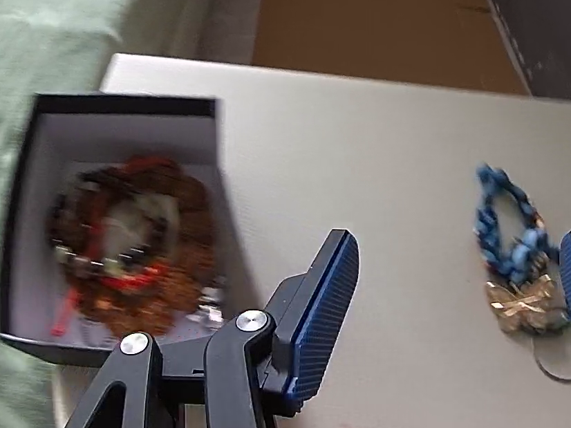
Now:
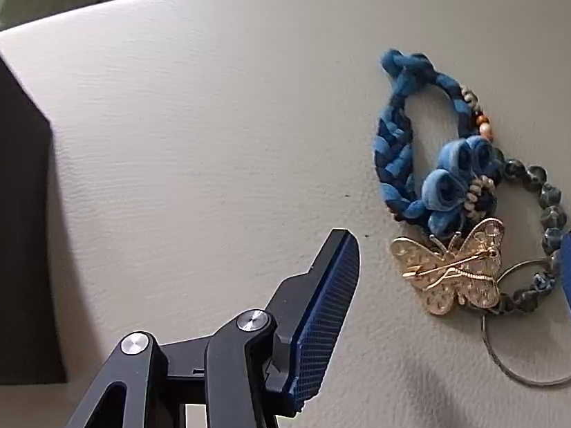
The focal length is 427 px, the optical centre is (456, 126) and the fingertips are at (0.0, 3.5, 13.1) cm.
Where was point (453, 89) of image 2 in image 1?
[521, 196]
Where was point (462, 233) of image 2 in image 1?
[529, 283]
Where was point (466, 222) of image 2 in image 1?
[530, 278]
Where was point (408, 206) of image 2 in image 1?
[502, 265]
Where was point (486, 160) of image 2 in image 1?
[544, 243]
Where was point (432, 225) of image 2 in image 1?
[514, 277]
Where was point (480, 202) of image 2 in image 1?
[541, 268]
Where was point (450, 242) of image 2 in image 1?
[522, 288]
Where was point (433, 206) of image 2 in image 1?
[519, 267]
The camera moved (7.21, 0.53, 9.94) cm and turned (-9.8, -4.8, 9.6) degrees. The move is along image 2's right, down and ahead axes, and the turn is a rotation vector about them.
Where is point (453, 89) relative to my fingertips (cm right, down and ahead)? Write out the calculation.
In image 1: (521, 196)
Lens distortion: small
Corrected for the turn = (521, 196) rotated by (9.8, 4.8, -9.6) degrees = (562, 108)
Shift in x = 562 - 453 = 109 px
Pixels from centre = 562 - 456 = 106 px
Depth = (focal length × move right - pixels from centre × move ahead) / shift = (427 × 7.21 - 106 × 9.94) / 109 = (3078.67 - 1053.64) / 109 = 2025.03 / 109 = 18.6 cm
Right of the camera = (x - centre x) × depth / focal length = (453 - 456) × 18.6 / 427 = -0.1 cm
Down from the camera = (y - centre y) × depth / focal length = (89 - 126) × 18.6 / 427 = -1.6 cm
Offset = (right, down, depth) - fingertips = (-0.1, -1.6, 18.6) - (0.0, 3.5, 13.1) = (-0.1, -5.1, 5.5) cm
Would closing now pinch that exact spot? no
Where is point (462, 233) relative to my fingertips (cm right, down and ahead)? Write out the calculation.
In image 1: (529, 283)
Lens distortion: too large to triangulate
Depth ≈ 14.4 cm
Right of the camera = (x - centre x) × depth / focal length = (462 - 456) × 14.4 / 427 = 0.2 cm
Down from the camera = (y - centre y) × depth / focal length = (233 - 126) × 14.4 / 427 = 3.6 cm
Offset = (right, down, depth) - fingertips = (0.2, 3.6, 14.4) - (0.0, 3.5, 13.1) = (0.2, 0.1, 1.3) cm
Would closing now pinch that exact spot? maybe
